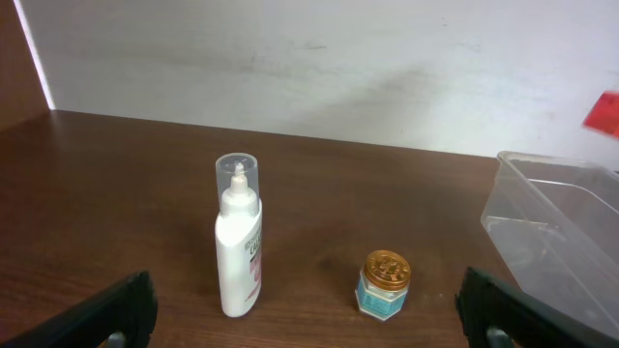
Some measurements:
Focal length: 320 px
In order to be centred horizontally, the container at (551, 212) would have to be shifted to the left.
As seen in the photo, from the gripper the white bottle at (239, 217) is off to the left.
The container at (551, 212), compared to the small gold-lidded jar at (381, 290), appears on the right side in the image.
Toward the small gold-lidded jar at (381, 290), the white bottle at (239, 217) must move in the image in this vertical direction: down.
